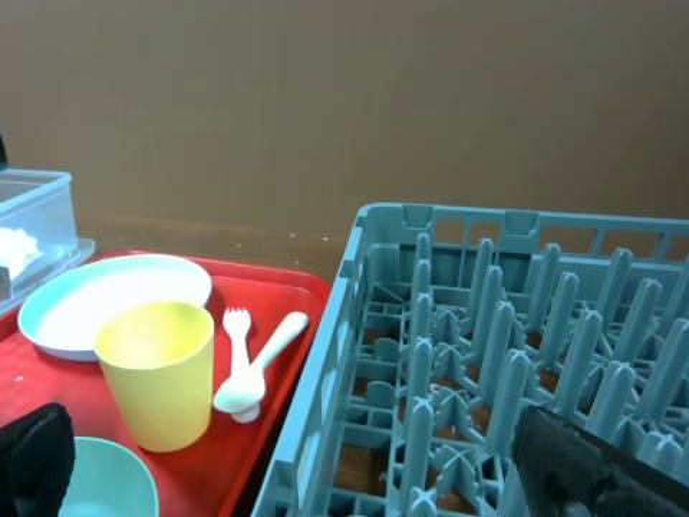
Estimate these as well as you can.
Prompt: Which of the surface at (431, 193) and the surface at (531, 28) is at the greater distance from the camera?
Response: The surface at (431, 193)

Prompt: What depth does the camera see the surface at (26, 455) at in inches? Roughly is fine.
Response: 3in

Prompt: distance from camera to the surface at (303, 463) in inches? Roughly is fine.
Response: 8in

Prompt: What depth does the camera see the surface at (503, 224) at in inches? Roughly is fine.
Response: 18in

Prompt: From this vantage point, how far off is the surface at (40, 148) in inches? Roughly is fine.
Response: 27in

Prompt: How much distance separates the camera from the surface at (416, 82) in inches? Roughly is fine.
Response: 22in

